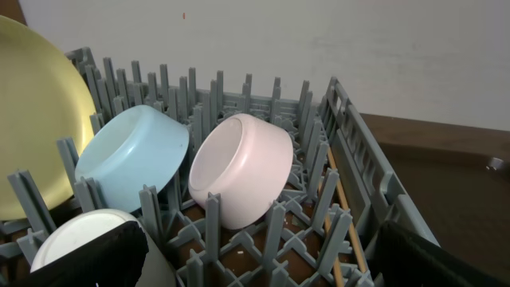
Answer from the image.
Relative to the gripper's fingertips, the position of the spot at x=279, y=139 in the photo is higher.
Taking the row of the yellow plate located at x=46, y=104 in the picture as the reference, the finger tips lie below it.
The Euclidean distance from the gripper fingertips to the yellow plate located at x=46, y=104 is 31.0 centimeters.
